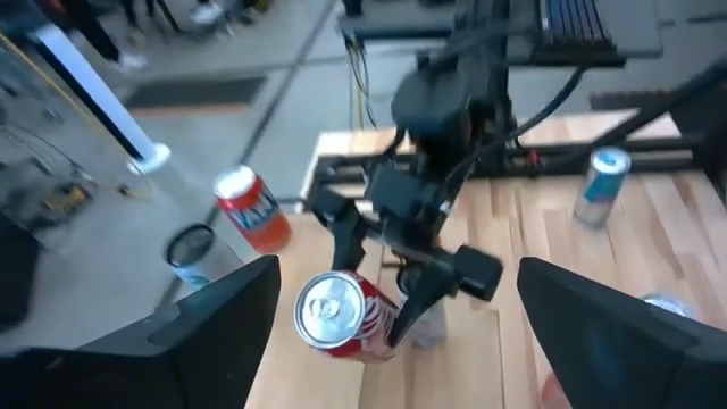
true length of the blue-tab silver can at pixel (609,166) = 13.5 centimetres.
true distance the blue-tab silver can at pixel (609,166) to the Coke can at pixel (347,312) = 47.9 centimetres.
closer to camera (the Coke can at pixel (347,312) vs the blue-tab silver can at pixel (609,166)) = The Coke can.
